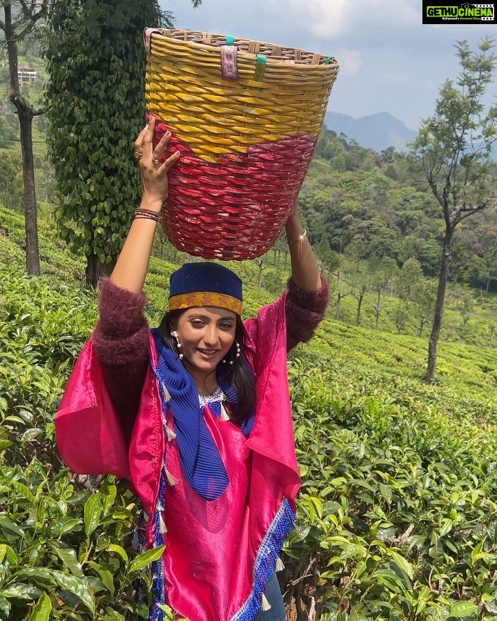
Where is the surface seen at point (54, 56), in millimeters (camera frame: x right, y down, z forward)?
(-1919, -2521, 5082)

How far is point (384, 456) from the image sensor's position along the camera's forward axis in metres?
2.16

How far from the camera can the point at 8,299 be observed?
9.48 ft

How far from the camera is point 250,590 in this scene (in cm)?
148

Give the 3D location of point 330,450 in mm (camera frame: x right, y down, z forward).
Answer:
(342, 587, 2145)

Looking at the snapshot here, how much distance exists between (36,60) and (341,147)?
4526 centimetres

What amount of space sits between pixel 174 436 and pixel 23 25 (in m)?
6.27

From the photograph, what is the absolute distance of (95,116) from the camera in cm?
507

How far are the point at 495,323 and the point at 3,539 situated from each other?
38.8 meters

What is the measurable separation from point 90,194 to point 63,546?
457 cm

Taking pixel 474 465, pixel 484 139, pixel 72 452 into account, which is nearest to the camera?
pixel 72 452

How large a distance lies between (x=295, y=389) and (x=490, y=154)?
28.3 feet

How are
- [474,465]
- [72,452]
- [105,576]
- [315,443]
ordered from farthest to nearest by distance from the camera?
[474,465] → [315,443] → [72,452] → [105,576]

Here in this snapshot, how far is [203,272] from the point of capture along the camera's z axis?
4.99 feet

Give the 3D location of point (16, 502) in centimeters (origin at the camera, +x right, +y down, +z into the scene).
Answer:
(-56, 46, 123)

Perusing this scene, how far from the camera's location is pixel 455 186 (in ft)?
34.0

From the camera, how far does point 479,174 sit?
9.95 meters

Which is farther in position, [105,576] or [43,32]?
[43,32]

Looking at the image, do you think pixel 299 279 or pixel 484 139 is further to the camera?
pixel 484 139

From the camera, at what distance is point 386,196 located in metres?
51.2

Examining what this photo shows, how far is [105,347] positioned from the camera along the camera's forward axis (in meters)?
1.28

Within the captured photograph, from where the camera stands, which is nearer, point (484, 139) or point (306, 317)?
point (306, 317)

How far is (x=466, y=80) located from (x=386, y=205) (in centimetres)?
4164
